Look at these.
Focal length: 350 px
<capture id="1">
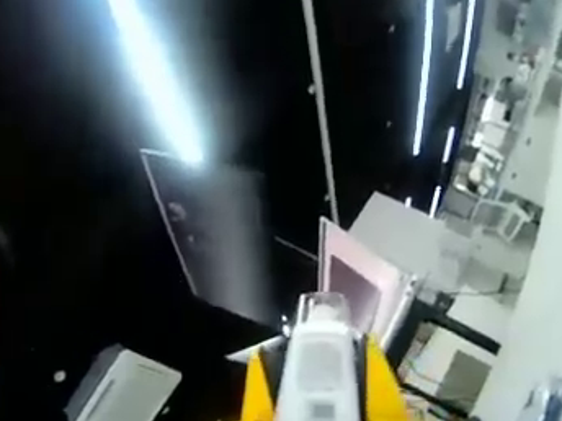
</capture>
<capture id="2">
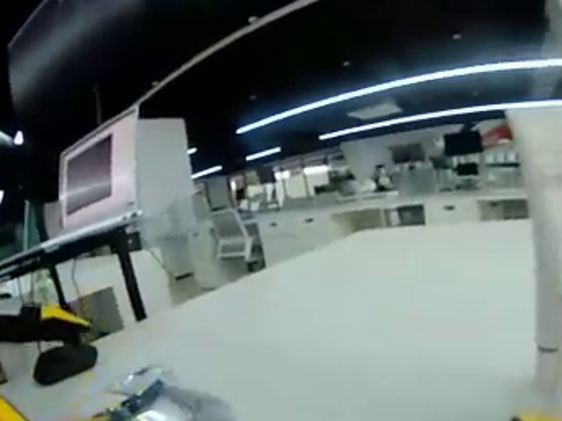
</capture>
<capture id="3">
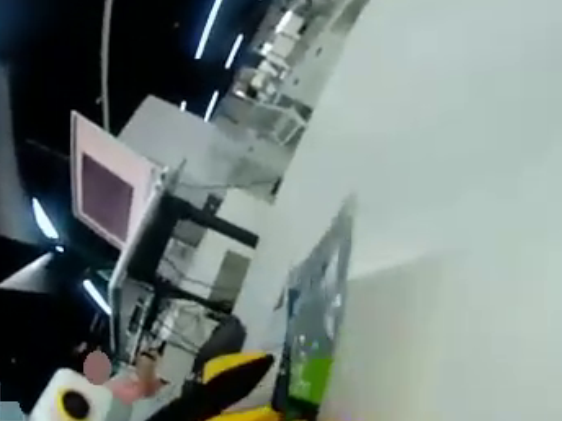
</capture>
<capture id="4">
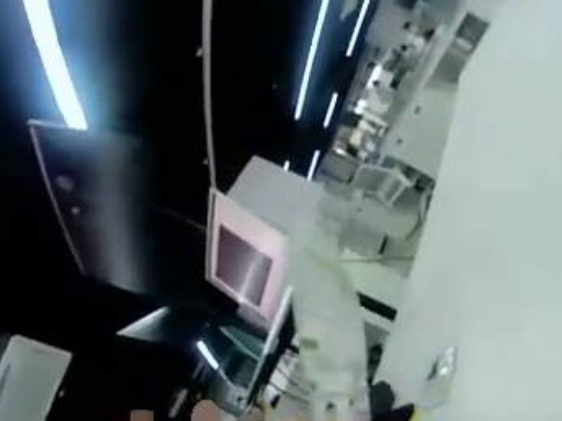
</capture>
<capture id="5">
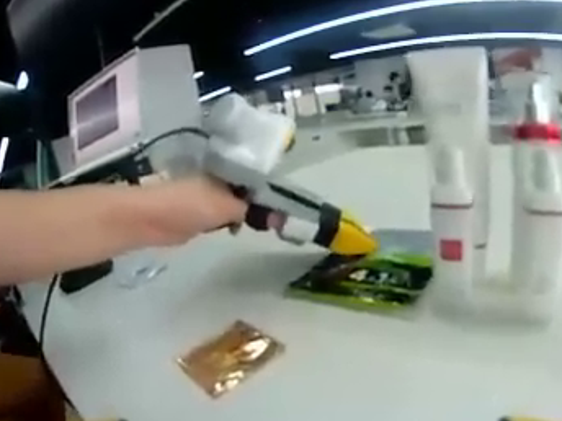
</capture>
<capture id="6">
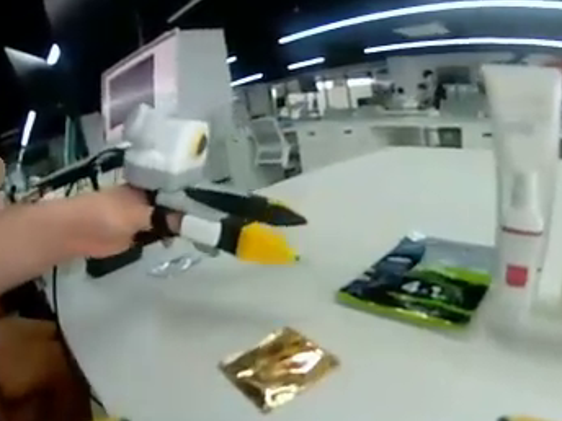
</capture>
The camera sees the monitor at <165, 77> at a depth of 0.7 m.
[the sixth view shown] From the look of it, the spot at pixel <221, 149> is 4.4 m from the camera.
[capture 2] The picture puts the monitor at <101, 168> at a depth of 0.7 m.
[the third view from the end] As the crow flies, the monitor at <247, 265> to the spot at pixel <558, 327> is 0.7 m.
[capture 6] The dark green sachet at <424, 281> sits 0.3 m from the camera.
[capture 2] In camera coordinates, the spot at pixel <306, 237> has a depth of 2.9 m.
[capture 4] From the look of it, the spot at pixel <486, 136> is 0.5 m from the camera.
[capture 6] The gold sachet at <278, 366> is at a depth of 0.2 m.
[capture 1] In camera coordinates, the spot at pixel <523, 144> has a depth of 2.2 m.
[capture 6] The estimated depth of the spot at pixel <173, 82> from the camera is 0.7 m.
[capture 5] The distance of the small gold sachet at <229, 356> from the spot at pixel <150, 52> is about 4.7 m.
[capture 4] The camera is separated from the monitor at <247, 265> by 0.8 m.
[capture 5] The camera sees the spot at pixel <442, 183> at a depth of 0.2 m.
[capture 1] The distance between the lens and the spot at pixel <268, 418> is 0.1 m.
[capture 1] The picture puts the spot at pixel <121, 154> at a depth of 2.0 m.
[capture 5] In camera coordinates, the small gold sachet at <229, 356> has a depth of 0.2 m.
